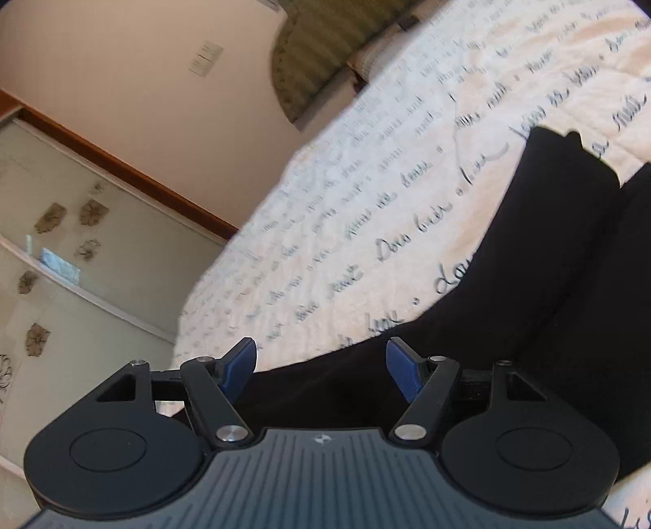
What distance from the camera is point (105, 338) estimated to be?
918 mm

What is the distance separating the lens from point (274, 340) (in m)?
0.368

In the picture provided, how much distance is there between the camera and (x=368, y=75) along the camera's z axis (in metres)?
0.831

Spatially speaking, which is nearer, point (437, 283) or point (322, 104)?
point (437, 283)

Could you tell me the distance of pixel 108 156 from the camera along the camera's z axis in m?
1.336

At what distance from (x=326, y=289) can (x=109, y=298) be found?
1.164m

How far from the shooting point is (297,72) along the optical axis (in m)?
1.067

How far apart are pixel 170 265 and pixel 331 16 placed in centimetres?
137.8

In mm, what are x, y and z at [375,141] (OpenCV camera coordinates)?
(65, -189, 389)

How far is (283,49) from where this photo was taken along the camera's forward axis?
997 mm

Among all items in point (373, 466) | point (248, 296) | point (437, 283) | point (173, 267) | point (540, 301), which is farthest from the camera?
point (173, 267)

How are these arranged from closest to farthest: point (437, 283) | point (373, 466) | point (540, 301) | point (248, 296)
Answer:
point (373, 466)
point (540, 301)
point (437, 283)
point (248, 296)

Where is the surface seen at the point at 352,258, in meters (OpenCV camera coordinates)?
(0.025, -0.020, 0.315)

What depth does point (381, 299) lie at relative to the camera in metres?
0.257

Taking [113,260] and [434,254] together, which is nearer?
[434,254]

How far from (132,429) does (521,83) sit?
34.5 cm

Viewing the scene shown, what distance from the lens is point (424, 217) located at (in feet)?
0.830

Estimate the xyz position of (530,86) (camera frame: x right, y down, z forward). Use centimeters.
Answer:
(18.3, -17.4, 18.7)

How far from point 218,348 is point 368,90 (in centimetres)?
57.6

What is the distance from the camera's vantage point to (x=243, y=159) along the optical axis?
1382mm

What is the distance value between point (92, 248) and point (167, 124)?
71.9cm

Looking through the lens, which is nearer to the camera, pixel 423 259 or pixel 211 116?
pixel 423 259

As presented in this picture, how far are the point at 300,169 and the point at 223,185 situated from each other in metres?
1.038
